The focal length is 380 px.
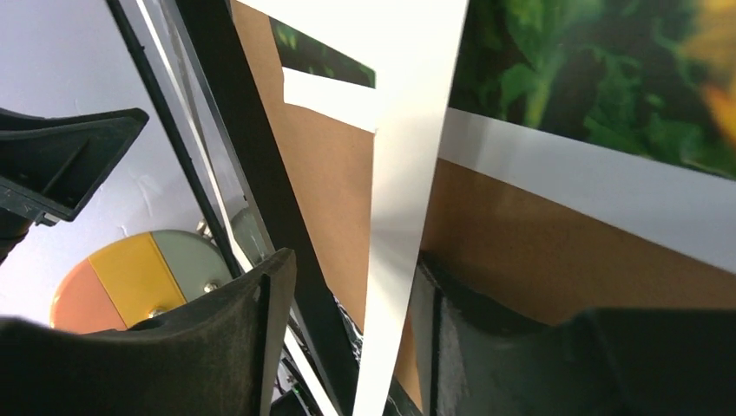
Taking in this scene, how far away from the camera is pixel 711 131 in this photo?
0.199 ft

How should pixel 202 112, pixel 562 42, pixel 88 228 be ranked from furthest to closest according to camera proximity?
pixel 88 228 > pixel 202 112 > pixel 562 42

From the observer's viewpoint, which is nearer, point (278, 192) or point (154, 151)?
point (278, 192)

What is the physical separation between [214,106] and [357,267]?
0.398 ft

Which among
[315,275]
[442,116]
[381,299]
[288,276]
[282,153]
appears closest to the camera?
[442,116]

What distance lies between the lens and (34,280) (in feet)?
2.14

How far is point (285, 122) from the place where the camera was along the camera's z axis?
204 millimetres

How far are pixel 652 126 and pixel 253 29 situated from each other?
18.0 centimetres

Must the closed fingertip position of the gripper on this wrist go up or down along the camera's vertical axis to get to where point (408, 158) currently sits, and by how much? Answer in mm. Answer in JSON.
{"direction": "up", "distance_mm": 34}

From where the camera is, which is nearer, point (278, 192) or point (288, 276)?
point (288, 276)

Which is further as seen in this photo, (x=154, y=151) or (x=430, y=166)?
(x=154, y=151)

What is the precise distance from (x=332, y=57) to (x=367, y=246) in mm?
90

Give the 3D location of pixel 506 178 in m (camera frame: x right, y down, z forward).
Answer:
(0.036, -0.009, 0.099)

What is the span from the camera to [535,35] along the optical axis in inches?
3.02

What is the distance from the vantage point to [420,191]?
0.393 ft

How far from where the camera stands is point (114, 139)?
0.28m

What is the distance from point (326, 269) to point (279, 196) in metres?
0.06

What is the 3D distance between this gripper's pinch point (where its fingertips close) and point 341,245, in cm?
6.6

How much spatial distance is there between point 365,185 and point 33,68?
2.484 feet

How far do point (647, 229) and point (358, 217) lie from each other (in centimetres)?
12.2

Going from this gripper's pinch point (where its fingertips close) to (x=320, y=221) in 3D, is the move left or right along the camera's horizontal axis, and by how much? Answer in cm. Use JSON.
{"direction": "left", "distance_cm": 2.1}

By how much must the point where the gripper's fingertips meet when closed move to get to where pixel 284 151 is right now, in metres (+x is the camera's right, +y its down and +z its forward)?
(-0.043, -0.054, 0.076)

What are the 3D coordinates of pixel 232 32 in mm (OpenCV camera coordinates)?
(-75, -99, 206)

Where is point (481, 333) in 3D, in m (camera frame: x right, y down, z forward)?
(0.019, 0.021, 0.063)

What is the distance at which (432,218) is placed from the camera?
0.435 ft

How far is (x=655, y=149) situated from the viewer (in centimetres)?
6.8

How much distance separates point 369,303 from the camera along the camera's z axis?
6.91 inches
